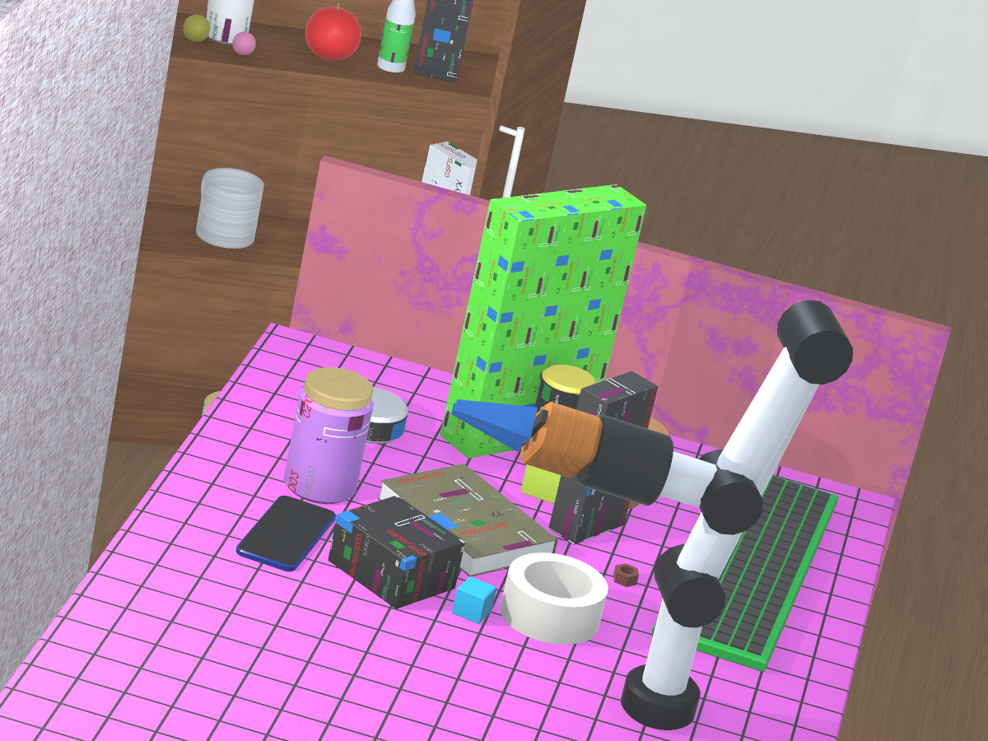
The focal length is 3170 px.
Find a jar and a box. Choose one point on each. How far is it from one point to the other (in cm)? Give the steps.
Jar: at (329, 435), depth ≈ 353.6 cm
Box: at (542, 298), depth ≈ 368.9 cm
Offset across the image ≈ 28.6 cm
Depth offset = 368.9 − 353.6 = 15.3 cm
Total distance = √(offset across the image² + depth offset²) = √(28.6² + 15.3²) = 32.4 cm
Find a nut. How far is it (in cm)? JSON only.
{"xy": [626, 575], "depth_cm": 354.5}
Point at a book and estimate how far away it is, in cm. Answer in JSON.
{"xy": [473, 516], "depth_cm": 357.3}
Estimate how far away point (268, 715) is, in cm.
318.0
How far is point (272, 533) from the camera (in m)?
3.49
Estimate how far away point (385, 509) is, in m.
3.47
